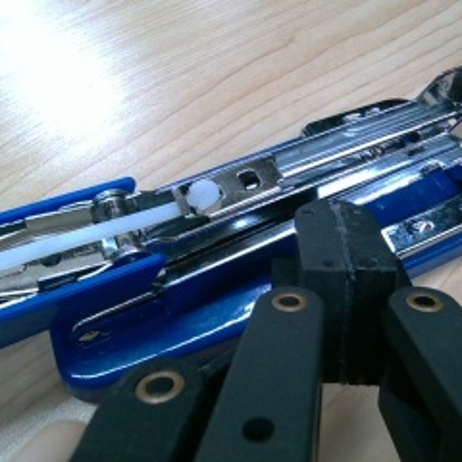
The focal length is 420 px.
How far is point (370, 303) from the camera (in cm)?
7.3
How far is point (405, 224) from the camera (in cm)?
11.5
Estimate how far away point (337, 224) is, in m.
0.08
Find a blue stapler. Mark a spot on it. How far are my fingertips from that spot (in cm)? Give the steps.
Where the fingertips would meet: pixel (326, 238), depth ~ 11.2 cm
Blue stapler: pixel (126, 268), depth ~ 8.5 cm
Forward = object depth - fingertip depth = 8.5 - 11.2 = -2.7 cm
Right of the fingertips ~ -4.3 cm
Down from the fingertips ~ 0.6 cm
Distance = sqrt(forward**2 + right**2 + down**2) = sqrt((-2.7)**2 + (-4.3)**2 + 0.6**2) = 5.1 cm
